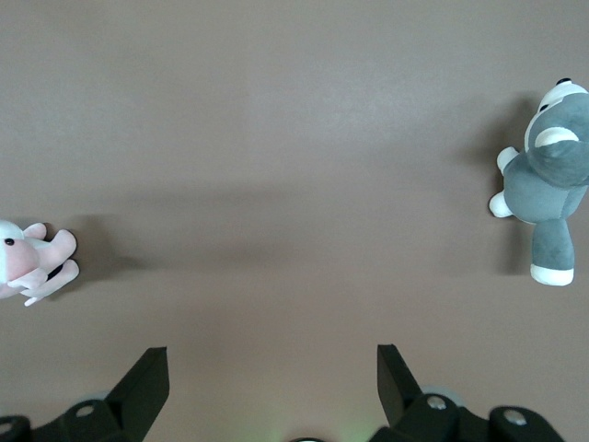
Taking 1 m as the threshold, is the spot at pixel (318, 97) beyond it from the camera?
no
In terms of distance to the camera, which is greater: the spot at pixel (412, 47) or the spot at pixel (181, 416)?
the spot at pixel (181, 416)
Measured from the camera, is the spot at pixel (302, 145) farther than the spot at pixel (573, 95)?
yes
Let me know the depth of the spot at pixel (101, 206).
0.608 m
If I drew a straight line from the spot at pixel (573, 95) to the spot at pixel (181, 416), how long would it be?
0.827 m
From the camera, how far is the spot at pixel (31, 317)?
0.657 m
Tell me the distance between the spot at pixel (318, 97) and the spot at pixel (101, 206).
0.410 m
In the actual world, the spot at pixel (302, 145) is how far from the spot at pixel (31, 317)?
0.592 m
